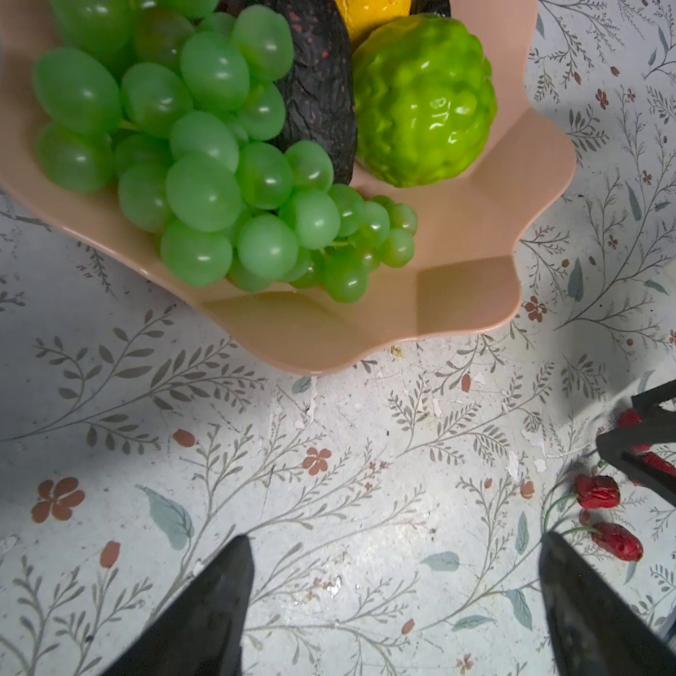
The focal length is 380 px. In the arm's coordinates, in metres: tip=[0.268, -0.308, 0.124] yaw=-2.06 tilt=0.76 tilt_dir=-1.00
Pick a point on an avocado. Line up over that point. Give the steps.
Avocado: at (316, 85)
Spot straight below the gripper: (298, 484)
Offset right in the picture ≈ -0.015 m (measured parallel to the ground, though from here the point appears right of the landing spot)
Offset up in the picture ≈ 0.144 m
Picture right, in the arm's axes = (cos(yaw), sin(yaw)) = (cos(-2.06), sin(-2.06)) = (-0.470, -0.883)
Picture up, in the arm's axes = (-sin(yaw), cos(yaw)) = (0.883, -0.470)
Move = offset right * picture right + offset up * picture up = -0.015 * (-0.470, -0.883) + 0.144 * (0.883, -0.470) = (0.134, -0.054) m
Target = tip + move = (0.268, -0.308) + (0.134, -0.054) = (0.402, -0.362) m
Distance to move = sqrt(0.134^2 + (-0.054)^2) = 0.144 m
Already lined up (within 0.02 m)? 0.144 >= 0.02, so no
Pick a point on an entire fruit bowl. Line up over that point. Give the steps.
Entire fruit bowl: at (456, 292)
Spot straight below the gripper: (298, 484)
Offset right in the picture ≈ 0.062 m
Offset up in the picture ≈ 0.086 m
Picture right, in the arm's axes = (cos(yaw), sin(yaw)) = (cos(-2.06), sin(-2.06)) = (-0.470, -0.883)
Picture up, in the arm's axes = (-sin(yaw), cos(yaw)) = (0.883, -0.470)
Move = offset right * picture right + offset up * picture up = 0.062 * (-0.470, -0.883) + 0.086 * (0.883, -0.470) = (0.047, -0.095) m
Target = tip + move = (0.268, -0.308) + (0.047, -0.095) = (0.315, -0.403) m
Distance to move = sqrt(0.047^2 + (-0.095)^2) = 0.106 m
Already lined up (within 0.02 m)? 0.106 >= 0.02, so no
